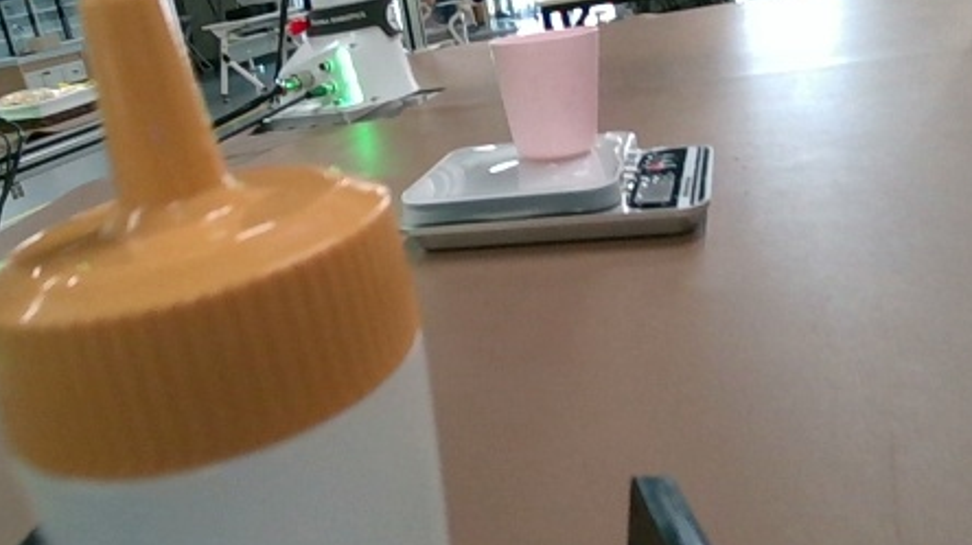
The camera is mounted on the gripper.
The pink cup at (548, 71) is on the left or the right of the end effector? Should be right.
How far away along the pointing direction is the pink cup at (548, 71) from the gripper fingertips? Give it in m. About 0.41 m.
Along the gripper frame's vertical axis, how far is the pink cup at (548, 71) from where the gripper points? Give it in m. You'd move 0.09 m up.
